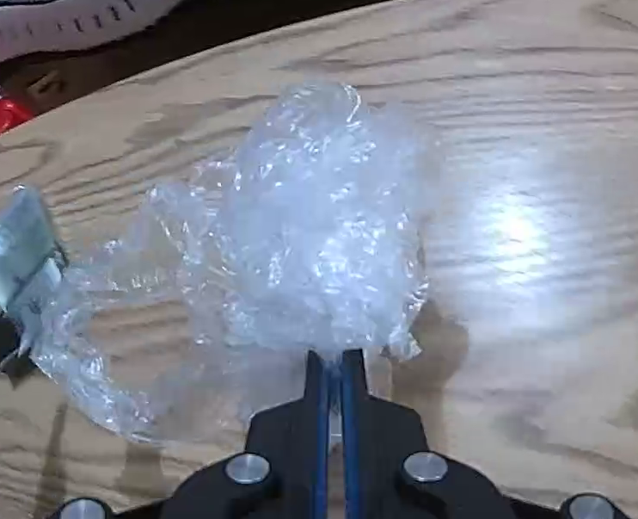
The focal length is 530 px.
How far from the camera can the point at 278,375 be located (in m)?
0.122

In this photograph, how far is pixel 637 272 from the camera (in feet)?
0.478

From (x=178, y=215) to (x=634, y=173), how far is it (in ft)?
0.497

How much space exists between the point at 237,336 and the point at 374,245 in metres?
0.039

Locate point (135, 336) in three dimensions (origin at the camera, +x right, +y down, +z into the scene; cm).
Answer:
(-7.5, 3.2, 20.5)

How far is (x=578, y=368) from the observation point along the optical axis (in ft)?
0.461

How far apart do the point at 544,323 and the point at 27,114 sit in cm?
77.9

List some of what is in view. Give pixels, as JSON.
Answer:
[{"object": "crumpled clear plastic bag", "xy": [279, 258]}, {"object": "packet", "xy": [16, 253]}]

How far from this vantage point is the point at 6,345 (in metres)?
0.170

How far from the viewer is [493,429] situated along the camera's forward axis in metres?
0.142

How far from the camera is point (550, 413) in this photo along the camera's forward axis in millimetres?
138

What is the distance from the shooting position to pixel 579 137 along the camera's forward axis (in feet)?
0.577

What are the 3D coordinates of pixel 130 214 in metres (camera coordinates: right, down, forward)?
(-0.091, -0.021, 0.242)

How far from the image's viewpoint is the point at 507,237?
16.9 cm

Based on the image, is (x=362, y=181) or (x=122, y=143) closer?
(x=362, y=181)

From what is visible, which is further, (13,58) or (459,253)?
(13,58)

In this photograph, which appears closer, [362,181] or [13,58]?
[362,181]

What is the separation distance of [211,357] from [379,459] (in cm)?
5.7
